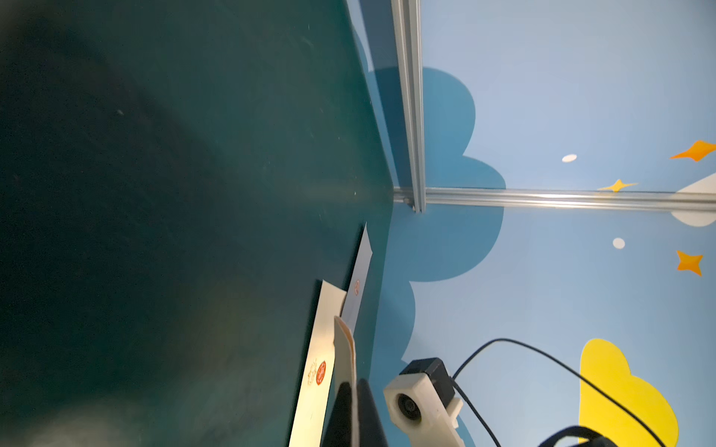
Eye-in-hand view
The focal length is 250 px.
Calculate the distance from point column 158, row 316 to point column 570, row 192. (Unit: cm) 85.0 centimeters
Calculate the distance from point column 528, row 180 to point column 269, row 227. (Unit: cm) 67.0 centimeters
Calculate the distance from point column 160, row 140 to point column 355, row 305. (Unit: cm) 39.7 centimeters
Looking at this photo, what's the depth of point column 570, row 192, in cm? 64.4 centimeters
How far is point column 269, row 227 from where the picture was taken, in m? 0.213 meters
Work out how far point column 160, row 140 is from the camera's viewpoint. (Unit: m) 0.126 meters
